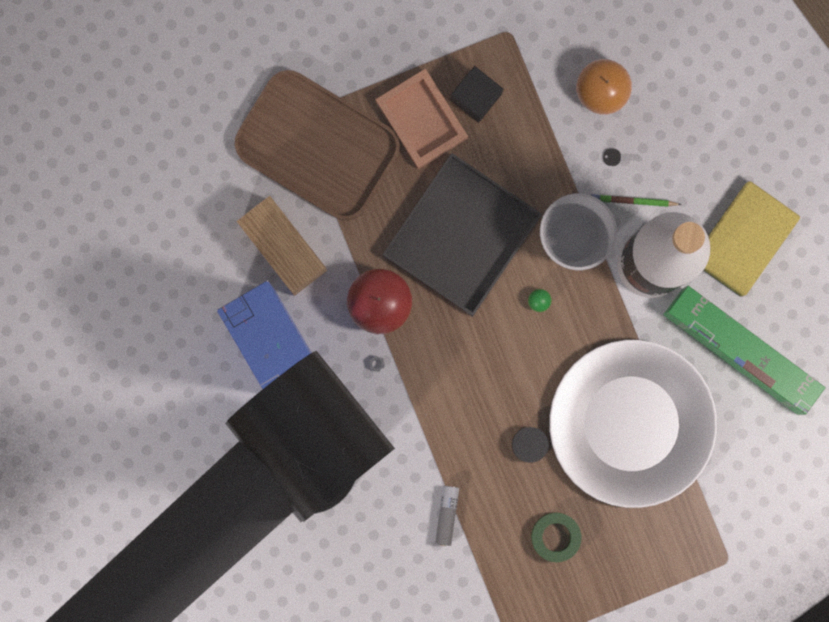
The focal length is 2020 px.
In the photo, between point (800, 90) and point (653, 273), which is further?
point (800, 90)

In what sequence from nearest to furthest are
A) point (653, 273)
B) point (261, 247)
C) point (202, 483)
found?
point (202, 483)
point (653, 273)
point (261, 247)

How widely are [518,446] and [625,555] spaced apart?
172 mm

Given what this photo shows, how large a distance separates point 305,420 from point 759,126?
1.01 m

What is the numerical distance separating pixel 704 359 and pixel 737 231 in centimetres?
14.9

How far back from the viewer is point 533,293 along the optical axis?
2254mm

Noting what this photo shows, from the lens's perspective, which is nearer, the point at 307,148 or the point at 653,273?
the point at 653,273

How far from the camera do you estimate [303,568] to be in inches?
88.74

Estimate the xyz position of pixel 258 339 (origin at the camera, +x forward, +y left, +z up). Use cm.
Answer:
(210.2, 16.2, -3.0)

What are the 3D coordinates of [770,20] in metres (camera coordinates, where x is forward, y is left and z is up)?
(2.300, -0.405, 0.330)

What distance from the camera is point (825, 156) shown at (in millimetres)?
2290

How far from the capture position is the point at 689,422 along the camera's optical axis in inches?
88.94

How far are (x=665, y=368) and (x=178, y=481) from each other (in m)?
0.56

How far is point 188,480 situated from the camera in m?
2.26

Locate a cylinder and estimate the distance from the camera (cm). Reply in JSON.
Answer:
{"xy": [529, 445], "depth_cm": 224.3}

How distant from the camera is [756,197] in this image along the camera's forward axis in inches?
89.01

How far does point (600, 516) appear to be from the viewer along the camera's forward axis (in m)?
2.26

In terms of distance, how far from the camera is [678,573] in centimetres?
225.7

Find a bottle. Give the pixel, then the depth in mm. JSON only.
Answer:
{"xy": [664, 255], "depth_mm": 2051}
